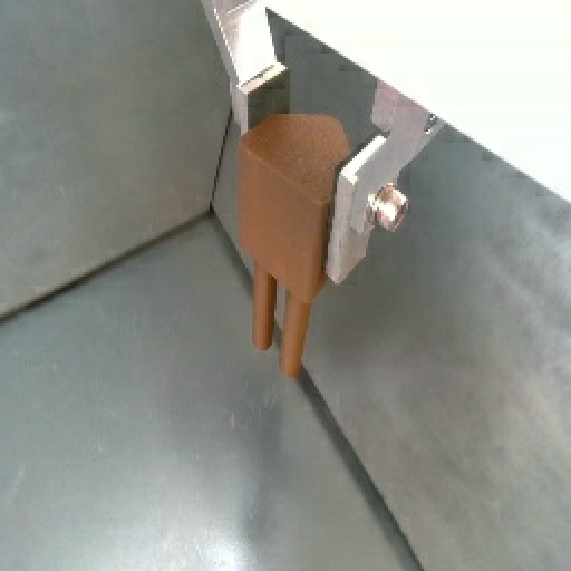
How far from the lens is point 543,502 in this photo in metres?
0.168

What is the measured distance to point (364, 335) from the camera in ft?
0.726

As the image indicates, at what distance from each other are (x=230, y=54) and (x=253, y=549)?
191mm

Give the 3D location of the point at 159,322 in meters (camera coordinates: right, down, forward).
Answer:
(-0.089, 0.019, 0.262)

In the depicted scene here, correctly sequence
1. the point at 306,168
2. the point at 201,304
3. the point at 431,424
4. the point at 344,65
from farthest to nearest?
the point at 201,304 → the point at 344,65 → the point at 431,424 → the point at 306,168

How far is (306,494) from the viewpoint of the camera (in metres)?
0.215

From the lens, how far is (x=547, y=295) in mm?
176

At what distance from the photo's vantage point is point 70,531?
19.5 centimetres

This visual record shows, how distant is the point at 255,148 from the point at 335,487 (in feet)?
0.543

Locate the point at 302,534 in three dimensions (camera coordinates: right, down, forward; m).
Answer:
(0.014, 0.109, 0.204)

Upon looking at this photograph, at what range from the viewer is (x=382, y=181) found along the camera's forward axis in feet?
0.363

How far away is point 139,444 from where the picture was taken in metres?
0.220

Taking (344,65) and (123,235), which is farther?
(123,235)

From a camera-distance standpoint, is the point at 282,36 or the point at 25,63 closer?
the point at 25,63

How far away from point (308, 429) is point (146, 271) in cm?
15.9

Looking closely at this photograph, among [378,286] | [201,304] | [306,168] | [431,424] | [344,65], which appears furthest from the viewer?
[201,304]

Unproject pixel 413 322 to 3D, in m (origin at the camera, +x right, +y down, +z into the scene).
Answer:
(0.080, 0.015, 0.207)

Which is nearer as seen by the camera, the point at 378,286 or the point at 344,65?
the point at 378,286

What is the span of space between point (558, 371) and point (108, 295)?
0.288 m

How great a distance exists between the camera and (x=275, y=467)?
0.221m

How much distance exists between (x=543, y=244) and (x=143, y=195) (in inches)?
10.54

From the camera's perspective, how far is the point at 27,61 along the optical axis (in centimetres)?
23.6

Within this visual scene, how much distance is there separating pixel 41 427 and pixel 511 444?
27.4 cm
